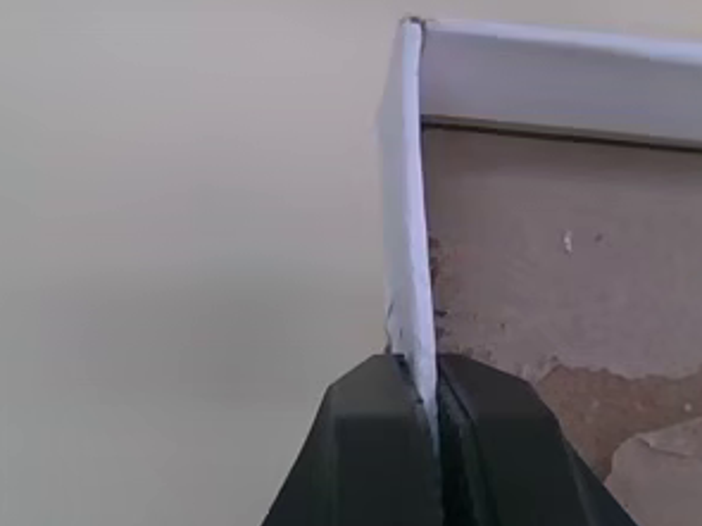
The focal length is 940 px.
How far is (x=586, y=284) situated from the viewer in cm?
11.4

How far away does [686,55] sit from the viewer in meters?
0.115

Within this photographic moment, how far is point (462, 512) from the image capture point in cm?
6.9

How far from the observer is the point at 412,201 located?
0.096 metres

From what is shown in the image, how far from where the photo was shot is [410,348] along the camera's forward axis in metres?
0.093

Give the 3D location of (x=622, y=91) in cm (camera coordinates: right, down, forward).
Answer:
(3.3, -2.1, 11.7)

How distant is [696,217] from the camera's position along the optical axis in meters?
0.120

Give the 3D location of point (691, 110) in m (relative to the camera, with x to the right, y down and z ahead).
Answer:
(0.043, -0.019, 0.120)

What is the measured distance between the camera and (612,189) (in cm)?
11.9

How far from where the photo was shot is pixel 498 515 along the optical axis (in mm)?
66

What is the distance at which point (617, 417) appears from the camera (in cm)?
11.1

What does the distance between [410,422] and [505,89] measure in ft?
0.173

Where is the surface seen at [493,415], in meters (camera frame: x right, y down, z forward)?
(0.012, 0.013, 0.077)

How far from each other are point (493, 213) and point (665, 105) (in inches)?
1.02
